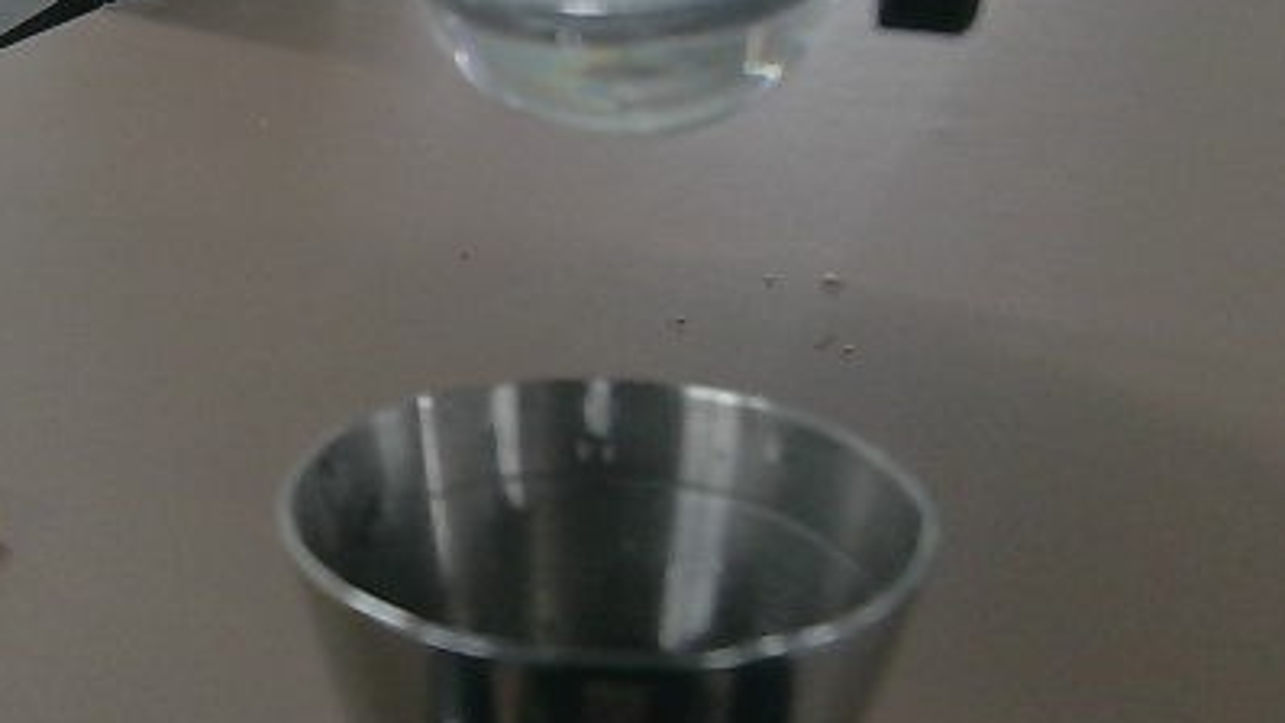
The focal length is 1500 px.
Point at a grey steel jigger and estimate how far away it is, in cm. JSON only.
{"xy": [615, 601], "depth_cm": 12.6}
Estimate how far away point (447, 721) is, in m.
0.09
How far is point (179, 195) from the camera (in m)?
0.66
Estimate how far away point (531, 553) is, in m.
0.12
